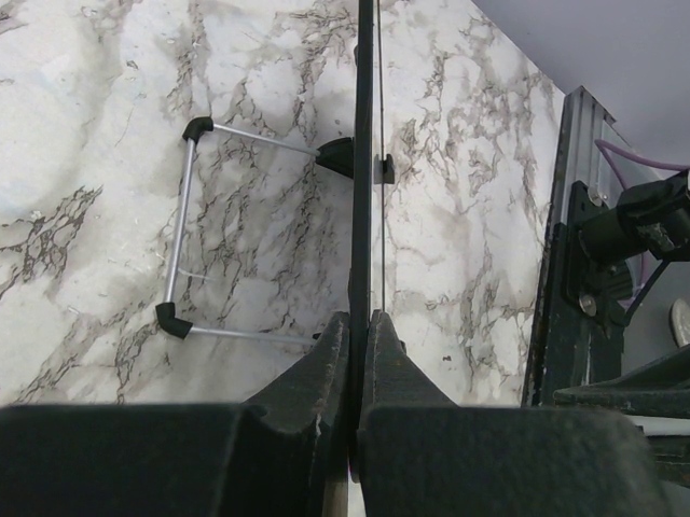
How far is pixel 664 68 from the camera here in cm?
65.1

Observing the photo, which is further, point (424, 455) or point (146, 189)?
point (146, 189)

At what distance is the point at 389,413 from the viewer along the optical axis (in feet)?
0.11

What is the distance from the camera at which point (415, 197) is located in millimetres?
443

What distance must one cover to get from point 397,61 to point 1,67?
1.144ft

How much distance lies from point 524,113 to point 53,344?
582mm

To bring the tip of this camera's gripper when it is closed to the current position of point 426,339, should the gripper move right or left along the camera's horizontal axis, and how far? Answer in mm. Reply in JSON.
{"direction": "right", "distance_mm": 63}

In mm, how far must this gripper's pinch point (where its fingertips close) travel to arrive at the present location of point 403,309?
241

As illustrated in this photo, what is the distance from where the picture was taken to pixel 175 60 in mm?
361

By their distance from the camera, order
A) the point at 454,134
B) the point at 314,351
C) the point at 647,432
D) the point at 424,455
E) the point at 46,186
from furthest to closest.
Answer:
1. the point at 454,134
2. the point at 46,186
3. the point at 647,432
4. the point at 314,351
5. the point at 424,455

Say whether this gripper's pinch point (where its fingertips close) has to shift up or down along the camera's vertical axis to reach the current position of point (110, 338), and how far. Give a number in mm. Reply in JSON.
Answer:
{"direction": "down", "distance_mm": 25}

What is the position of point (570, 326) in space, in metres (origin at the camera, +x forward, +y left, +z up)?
(0.484, -0.245, -0.074)

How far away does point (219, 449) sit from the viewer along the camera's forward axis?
1.29 inches

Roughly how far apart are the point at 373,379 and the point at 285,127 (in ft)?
1.10

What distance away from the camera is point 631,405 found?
0.15 metres

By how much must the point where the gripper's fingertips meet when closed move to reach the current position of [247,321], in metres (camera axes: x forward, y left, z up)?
(0.167, 0.070, -0.021)

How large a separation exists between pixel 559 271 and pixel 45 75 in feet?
1.60

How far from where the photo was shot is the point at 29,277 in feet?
0.87

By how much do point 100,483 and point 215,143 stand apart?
0.34 m

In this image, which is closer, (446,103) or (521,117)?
(446,103)

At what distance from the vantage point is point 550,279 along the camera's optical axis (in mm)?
496

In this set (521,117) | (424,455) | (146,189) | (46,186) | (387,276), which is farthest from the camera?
(521,117)

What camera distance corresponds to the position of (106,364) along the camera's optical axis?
26.7 cm

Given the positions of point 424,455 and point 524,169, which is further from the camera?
point 524,169

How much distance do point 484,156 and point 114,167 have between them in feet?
1.25

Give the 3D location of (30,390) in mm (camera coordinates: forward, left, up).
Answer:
(247, 158, -67)

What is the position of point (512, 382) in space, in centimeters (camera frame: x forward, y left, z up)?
(41.9, -15.6, -11.5)
